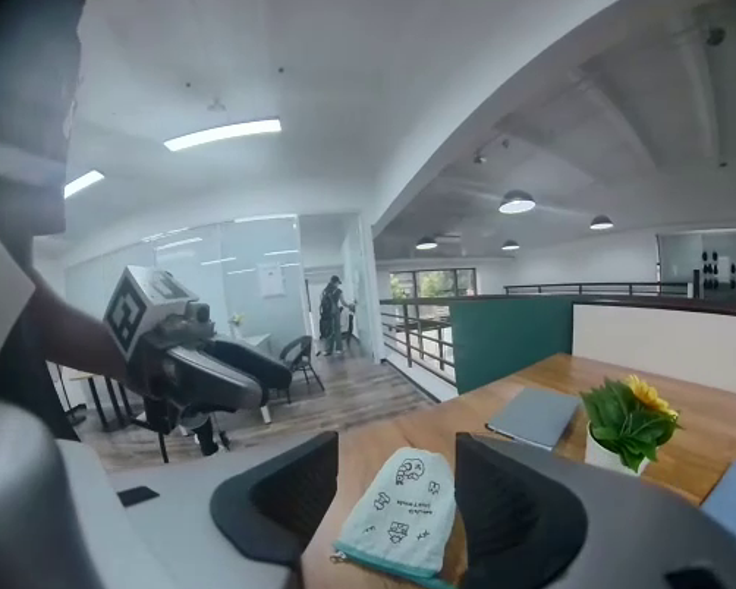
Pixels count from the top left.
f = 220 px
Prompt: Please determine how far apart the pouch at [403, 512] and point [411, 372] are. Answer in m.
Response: 2.37 meters

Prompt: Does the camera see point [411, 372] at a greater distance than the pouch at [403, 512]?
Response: yep

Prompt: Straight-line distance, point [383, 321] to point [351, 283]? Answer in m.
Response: 0.81 meters

